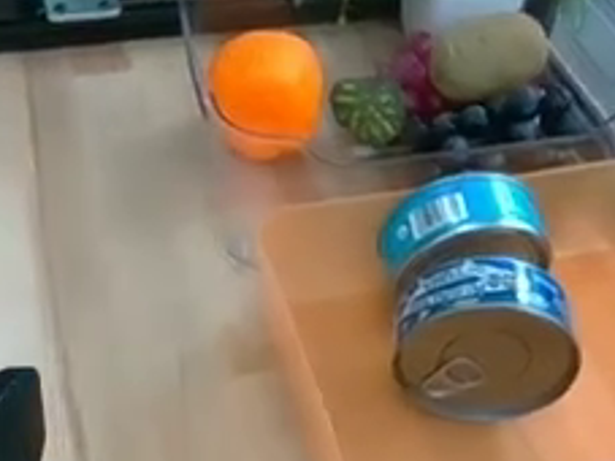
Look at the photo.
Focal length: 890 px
1. gripper aperture needed for the can seen at 486,351?
78 mm
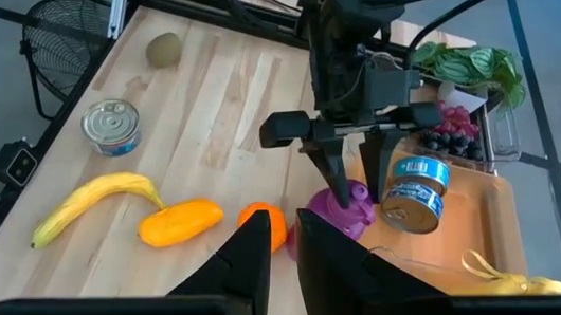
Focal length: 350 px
2. gripper aperture needed for the brown kiwi seen at 165,47?
62 mm
